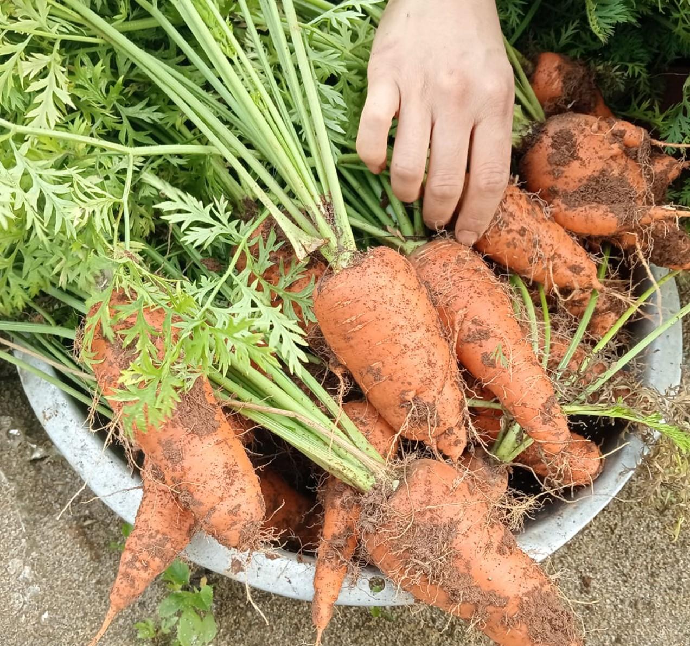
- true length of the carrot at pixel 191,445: 6.1 inches.
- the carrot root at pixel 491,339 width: 1.6 inches.
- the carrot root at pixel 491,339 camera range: 22.5 inches.
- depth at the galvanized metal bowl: 21.8 inches.
